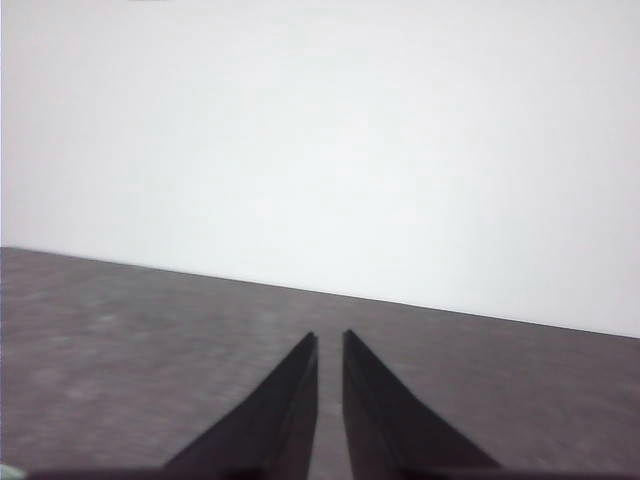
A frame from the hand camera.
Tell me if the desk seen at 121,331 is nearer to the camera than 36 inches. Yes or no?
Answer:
yes
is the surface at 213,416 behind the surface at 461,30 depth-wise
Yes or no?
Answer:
no
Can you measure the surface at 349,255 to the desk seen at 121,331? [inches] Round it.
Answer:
around 14 inches
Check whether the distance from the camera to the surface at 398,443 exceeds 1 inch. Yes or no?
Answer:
yes
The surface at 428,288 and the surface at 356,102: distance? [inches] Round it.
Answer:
around 12 inches
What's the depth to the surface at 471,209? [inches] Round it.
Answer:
around 27 inches
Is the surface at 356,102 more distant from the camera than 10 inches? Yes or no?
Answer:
yes
